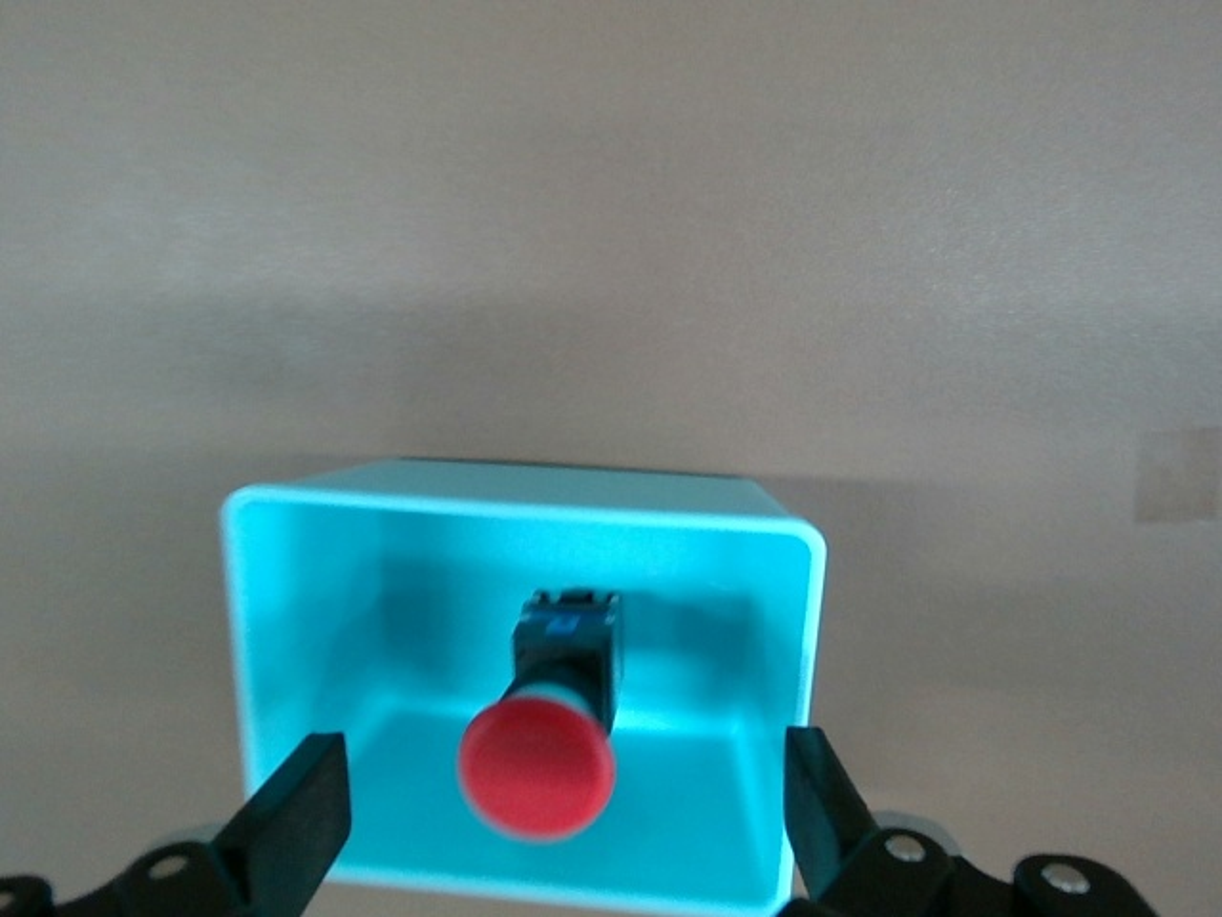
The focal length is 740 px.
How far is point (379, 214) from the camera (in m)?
0.23
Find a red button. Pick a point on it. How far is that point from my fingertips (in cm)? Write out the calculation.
Where the fingertips would meet: pixel (570, 746), depth ≈ 16.4 cm
Red button: pixel (537, 763), depth ≈ 17.9 cm
Ahead = object depth - fingertip depth = 17.9 - 16.4 = 1.5 cm
Right of the fingertips ≈ -0.9 cm
Down from the fingertips ≈ 1.0 cm
Total distance = √(ahead² + right² + down²) = √(1.5² + (-0.9)² + 1.0²) = 2.0 cm
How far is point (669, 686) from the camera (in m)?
0.25
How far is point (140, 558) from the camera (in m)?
0.26
